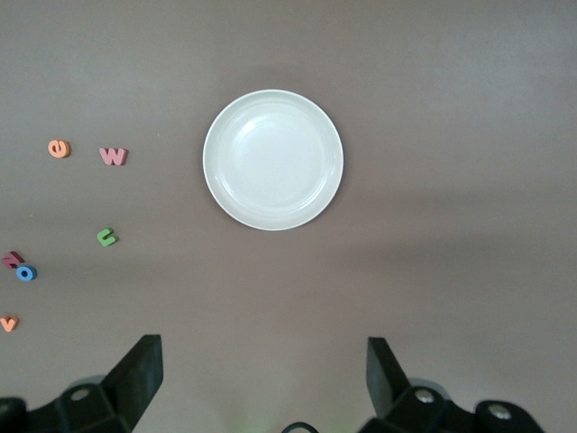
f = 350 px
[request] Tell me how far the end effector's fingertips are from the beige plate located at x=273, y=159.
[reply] 37.9 centimetres
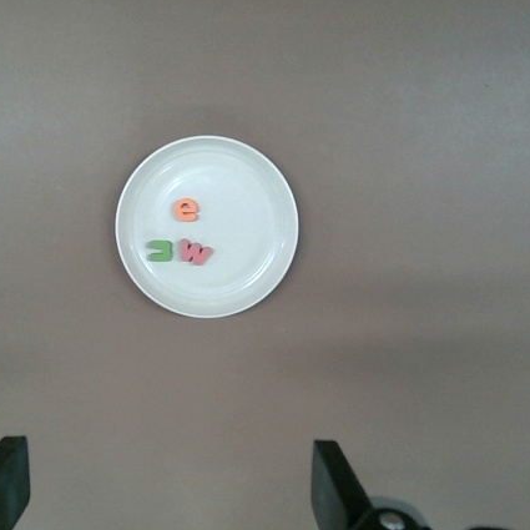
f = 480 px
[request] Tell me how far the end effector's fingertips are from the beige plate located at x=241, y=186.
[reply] 40.5 centimetres
